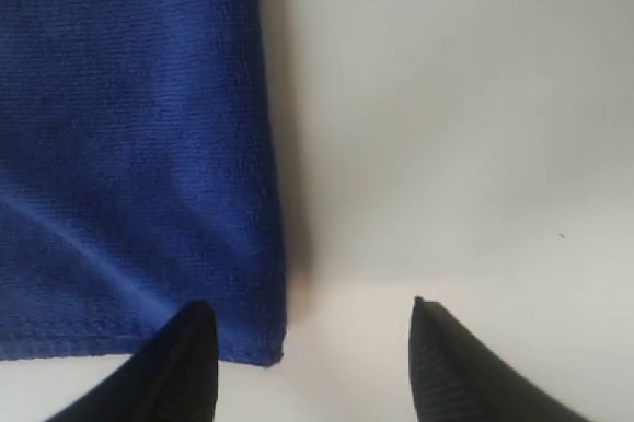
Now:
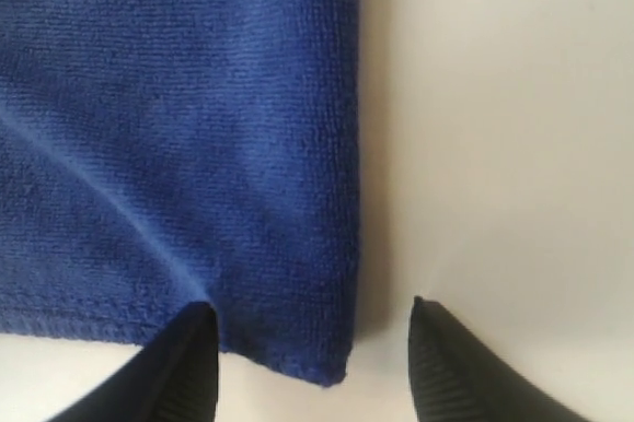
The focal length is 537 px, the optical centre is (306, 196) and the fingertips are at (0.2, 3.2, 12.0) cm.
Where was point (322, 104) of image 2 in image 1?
[242, 137]
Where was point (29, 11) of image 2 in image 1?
out of view
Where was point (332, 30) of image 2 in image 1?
[244, 75]
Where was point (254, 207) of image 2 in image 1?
[192, 226]
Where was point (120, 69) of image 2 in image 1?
[53, 114]
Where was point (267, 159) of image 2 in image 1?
[199, 184]
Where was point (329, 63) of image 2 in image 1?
[244, 104]
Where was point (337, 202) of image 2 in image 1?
[263, 216]
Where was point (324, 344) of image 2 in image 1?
[264, 333]
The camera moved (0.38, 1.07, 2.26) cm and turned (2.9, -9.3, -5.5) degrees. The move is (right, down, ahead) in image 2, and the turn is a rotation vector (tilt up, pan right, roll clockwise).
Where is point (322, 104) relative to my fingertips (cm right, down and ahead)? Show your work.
In image 1: (242, 137)
Lens distortion: small
With the camera's turn undone = (242, 137) rotated by (-2.9, 9.3, 5.5) degrees = (334, 163)
Disparity in y = 163 − 104 = 59 px
Pixels from centre = 163 − 196 = -33 px
Depth = (focal length × move down − pixels from centre × move ahead) / disparity = (537 × 1.07 − (-33) × 2.26) / 59 = (574.59 − (-74.58)) / 59 = 649.17 / 59 = 11.0 cm
Right of the camera = (x − centre x) × depth / focal length = (322 − 306) × 11.0 / 537 = 0.3 cm
Down from the camera = (y − centre y) × depth / focal length = (104 − 196) × 11.0 / 537 = -1.9 cm
From the fingertips = (right, down, depth) − fingertips = (0.3, -1.9, 11.0) − (0.2, 3.2, 12.0) = (0.1, -5.1, -1.0) cm
Between the fingers? no
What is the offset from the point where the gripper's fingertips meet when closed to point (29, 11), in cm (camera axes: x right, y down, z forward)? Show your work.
In image 1: out of view, so can't triangulate
Estimated depth ≈ 12.5 cm
Right of the camera = (x − centre x) × depth / focal length = (29 − 306) × 12.5 / 537 = -6.4 cm
Down from the camera = (y − centre y) × depth / focal length = (11 − 196) × 12.5 / 537 = -4.3 cm
From the fingertips = (right, down, depth) − fingertips = (-6.4, -4.3, 12.5) − (0.2, 3.2, 12.0) = (-6.6, -7.5, 0.5) cm
Between the fingers? no
